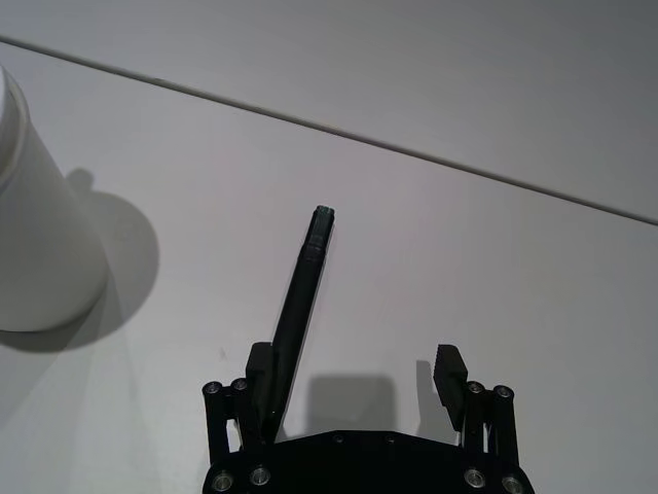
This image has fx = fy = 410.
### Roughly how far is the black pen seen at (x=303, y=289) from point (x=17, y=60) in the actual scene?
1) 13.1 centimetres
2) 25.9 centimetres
2

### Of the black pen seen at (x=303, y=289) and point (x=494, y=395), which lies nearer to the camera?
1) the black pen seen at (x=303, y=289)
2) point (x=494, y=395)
2

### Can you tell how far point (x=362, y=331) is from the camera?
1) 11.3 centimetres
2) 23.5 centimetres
2

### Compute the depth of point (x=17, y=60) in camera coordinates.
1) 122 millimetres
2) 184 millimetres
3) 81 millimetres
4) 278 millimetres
4

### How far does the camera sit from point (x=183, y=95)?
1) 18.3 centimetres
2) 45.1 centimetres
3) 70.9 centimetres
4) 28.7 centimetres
4

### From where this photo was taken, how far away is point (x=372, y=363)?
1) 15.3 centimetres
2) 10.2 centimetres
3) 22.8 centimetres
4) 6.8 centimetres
3

